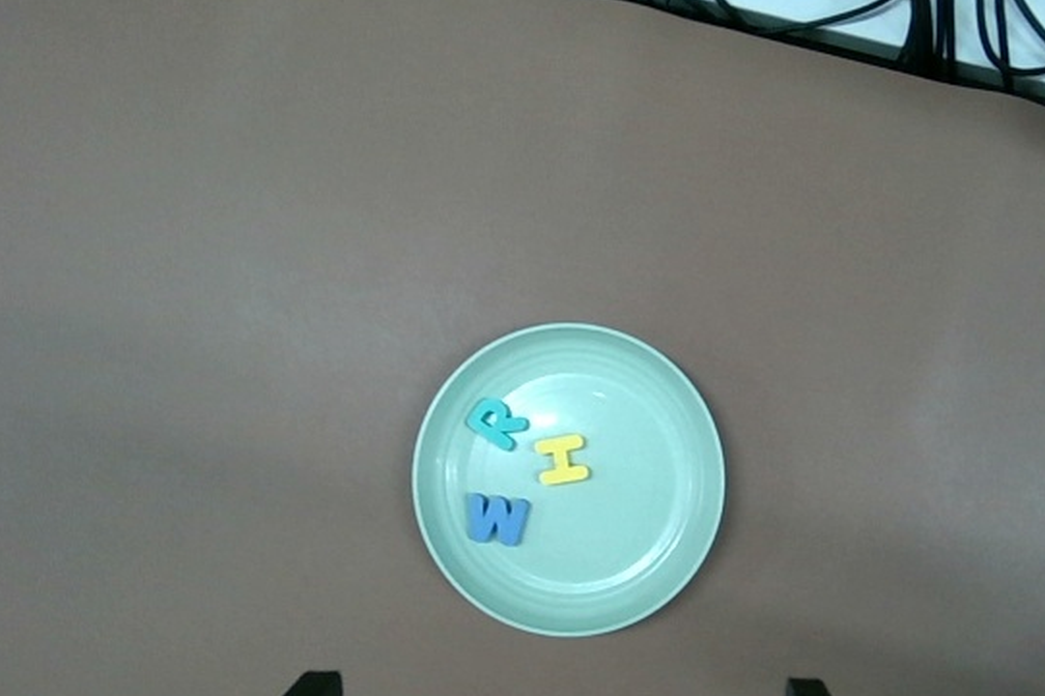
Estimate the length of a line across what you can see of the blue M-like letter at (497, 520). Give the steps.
True size ≈ 3.8 cm
Opposite edges: (467, 516), (525, 524)
Size in pixels = √((525 − 467)² + (524 − 516)²) = 59 px
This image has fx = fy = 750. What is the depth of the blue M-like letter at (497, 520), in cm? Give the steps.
Depth = focal length × true size / size in pixels = 750 × 3.8 / 59 = 48.3 cm
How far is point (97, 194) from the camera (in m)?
0.521
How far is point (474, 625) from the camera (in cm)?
50.6
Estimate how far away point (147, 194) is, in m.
0.519
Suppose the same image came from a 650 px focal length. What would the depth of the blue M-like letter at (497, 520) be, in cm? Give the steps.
Depth = focal length × true size / size in pixels = 650 × 3.8 / 59 = 41.9 cm
